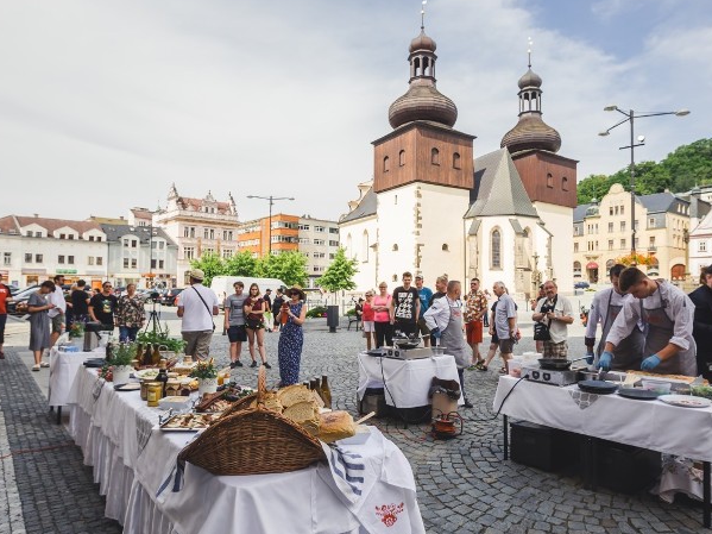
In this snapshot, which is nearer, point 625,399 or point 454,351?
point 625,399

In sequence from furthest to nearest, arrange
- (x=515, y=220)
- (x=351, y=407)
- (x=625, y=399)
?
(x=515, y=220), (x=351, y=407), (x=625, y=399)

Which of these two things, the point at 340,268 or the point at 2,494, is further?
the point at 340,268

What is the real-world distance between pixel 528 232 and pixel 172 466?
123 ft

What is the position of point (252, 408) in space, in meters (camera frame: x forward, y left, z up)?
(2.10, 0.44, -0.61)

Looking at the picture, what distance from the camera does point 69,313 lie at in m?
11.6

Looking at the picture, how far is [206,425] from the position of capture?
2795 mm

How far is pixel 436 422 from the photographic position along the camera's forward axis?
561cm

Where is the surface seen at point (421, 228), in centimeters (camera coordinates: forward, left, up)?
(3728, -514, 290)

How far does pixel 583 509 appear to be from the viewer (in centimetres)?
366

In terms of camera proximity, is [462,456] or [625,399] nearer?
[625,399]

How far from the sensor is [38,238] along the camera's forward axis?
2608 inches

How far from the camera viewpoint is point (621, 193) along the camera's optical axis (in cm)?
6918

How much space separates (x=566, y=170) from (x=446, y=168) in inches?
508

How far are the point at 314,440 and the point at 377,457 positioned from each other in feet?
1.46

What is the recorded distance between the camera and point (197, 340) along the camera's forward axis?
8368mm

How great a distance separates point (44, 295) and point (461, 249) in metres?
33.2

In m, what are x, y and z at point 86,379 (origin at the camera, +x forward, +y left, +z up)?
(4.98, 2.64, -1.12)

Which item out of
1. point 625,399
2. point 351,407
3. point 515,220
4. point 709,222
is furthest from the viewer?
point 709,222

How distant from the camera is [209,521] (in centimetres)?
206

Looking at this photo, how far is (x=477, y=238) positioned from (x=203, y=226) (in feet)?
173

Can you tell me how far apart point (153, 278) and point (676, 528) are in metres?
74.4

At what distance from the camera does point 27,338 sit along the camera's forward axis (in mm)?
16615
